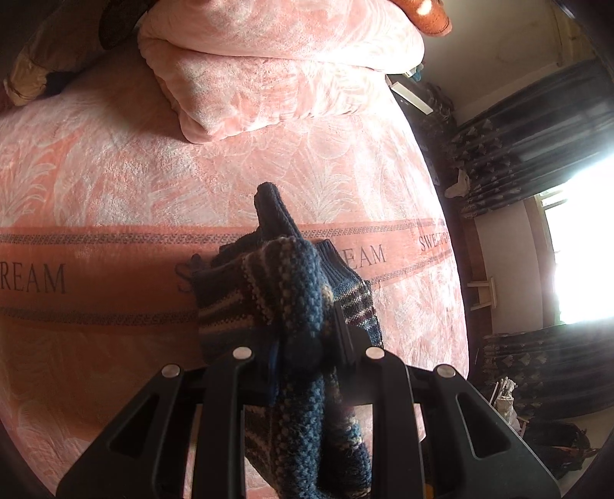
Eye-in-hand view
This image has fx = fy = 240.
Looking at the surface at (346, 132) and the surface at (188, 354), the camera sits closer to the surface at (188, 354).
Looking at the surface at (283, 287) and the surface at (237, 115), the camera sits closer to the surface at (283, 287).
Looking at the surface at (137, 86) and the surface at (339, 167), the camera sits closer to the surface at (137, 86).
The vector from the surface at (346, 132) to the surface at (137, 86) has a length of 50.5 centimeters.
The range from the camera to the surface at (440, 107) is 154.1 centimeters.
